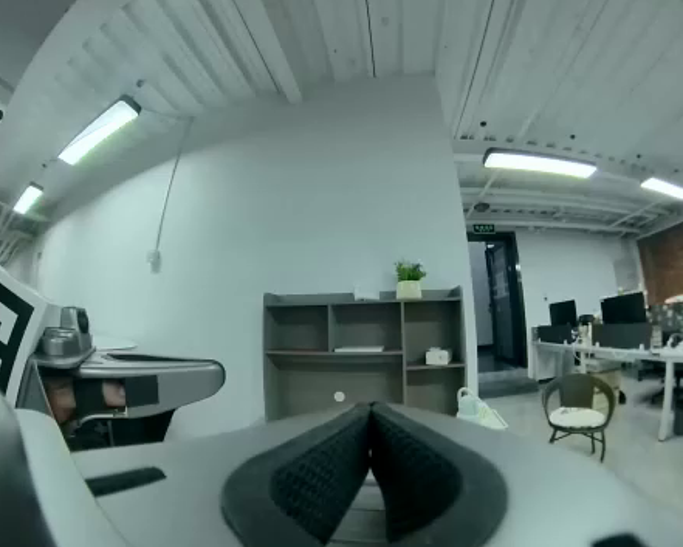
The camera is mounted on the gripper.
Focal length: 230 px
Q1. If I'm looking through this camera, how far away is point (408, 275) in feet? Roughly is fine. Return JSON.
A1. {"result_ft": 3}

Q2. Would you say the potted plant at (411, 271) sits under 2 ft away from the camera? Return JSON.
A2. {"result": false}

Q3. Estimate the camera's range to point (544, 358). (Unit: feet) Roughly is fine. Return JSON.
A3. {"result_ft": 9}

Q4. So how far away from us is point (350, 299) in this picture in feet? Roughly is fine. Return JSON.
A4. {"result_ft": 3}

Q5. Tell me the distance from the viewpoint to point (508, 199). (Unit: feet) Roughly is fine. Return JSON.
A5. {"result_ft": 8}

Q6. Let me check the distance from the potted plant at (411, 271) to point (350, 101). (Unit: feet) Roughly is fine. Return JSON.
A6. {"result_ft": 4}

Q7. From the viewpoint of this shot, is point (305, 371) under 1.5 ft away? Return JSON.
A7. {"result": false}

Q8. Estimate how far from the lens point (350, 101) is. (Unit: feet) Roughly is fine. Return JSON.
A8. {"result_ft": 4}

